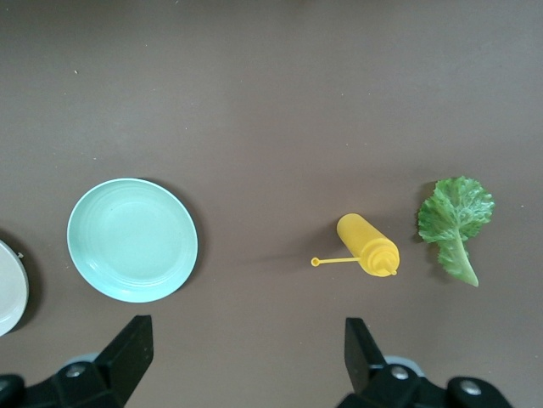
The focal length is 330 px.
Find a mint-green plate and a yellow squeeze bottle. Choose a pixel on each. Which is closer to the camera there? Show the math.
Mint-green plate: at (132, 240), depth ≈ 52.1 cm
Yellow squeeze bottle: at (374, 251), depth ≈ 38.4 cm
Compare the depths: 38.4 < 52.1
Closer: yellow squeeze bottle
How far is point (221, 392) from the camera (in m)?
0.59
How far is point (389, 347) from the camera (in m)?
0.57
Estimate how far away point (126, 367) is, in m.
0.12
